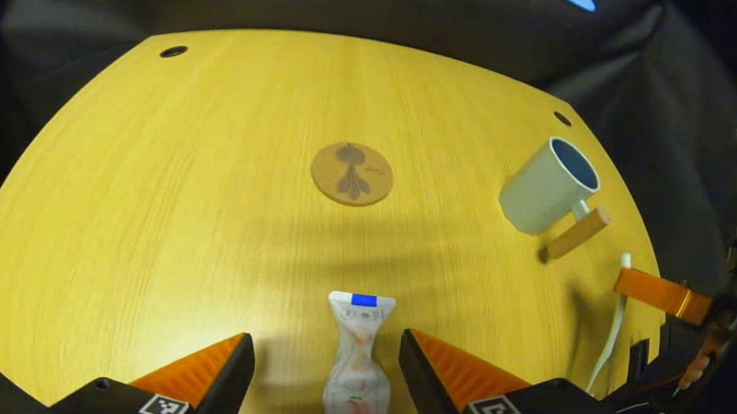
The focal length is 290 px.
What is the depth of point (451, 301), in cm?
23.3
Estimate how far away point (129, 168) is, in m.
0.250
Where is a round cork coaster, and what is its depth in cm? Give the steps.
Position in the image: (353, 175)
Edges: (312, 174), (392, 174)
Size in the image = 392 - 312 = 80 px
Physical size ≈ 8.4 cm
Depth = focal length · physical size / size in the image = 290 · 8.4 / 80 = 30.4 cm
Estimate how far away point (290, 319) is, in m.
0.206
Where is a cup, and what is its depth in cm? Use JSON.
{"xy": [551, 187], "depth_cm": 22.3}
